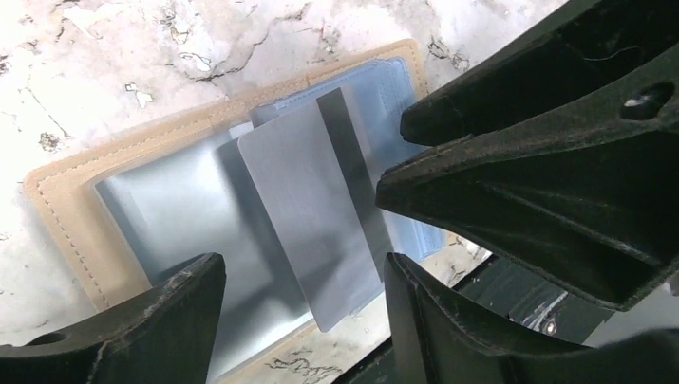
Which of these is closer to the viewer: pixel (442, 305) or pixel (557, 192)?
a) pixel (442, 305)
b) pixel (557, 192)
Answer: a
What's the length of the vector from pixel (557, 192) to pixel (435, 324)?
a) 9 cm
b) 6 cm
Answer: b
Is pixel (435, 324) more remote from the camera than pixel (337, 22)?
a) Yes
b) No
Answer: b
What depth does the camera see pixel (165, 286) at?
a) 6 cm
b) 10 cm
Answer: b
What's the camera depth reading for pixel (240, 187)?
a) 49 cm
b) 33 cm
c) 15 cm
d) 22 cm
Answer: c
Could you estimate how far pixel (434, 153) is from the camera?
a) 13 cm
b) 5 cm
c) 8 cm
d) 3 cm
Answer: a
